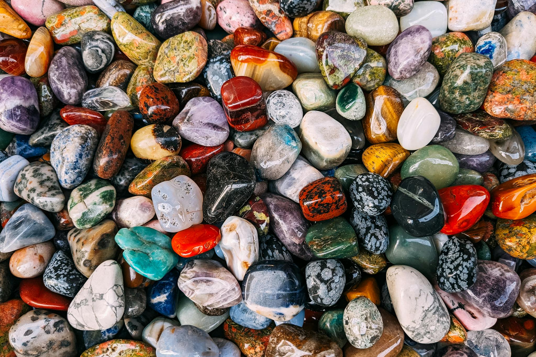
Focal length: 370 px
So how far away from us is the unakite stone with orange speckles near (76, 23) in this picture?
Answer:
15.1 cm
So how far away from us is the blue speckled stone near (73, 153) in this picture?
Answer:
13.3 cm
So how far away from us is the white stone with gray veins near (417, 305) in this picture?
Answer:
12.1 cm
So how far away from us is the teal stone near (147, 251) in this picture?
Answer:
12.6 cm
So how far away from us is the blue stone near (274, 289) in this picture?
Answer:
12.2 cm
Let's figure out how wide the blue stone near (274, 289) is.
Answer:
2.2 cm
